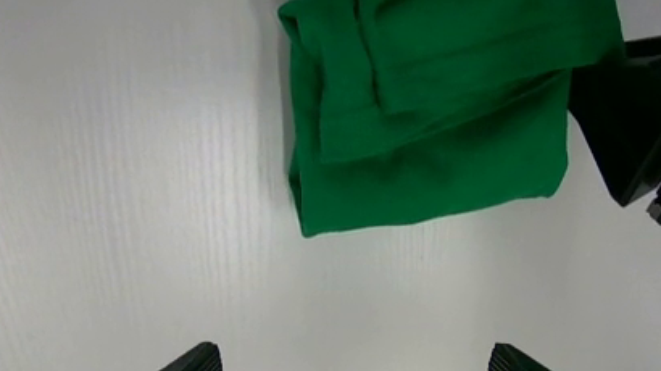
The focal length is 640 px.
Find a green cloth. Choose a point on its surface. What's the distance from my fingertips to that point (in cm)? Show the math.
Where the fingertips would meet: at (353, 358), depth ≈ 14.9 cm
Green cloth: at (442, 23), depth ≈ 28.7 cm
Forward = object depth - fingertip depth = 28.7 - 14.9 = 13.8 cm
Right of the fingertips ≈ 3.7 cm
Down from the fingertips ≈ -13.6 cm
Distance = sqrt(forward^2 + right^2 + down^2) = sqrt(13.8^2 + 3.7^2 + (-13.6)^2) = 19.7 cm
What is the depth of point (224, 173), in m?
0.321
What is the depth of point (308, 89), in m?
0.288
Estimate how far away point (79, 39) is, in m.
0.275
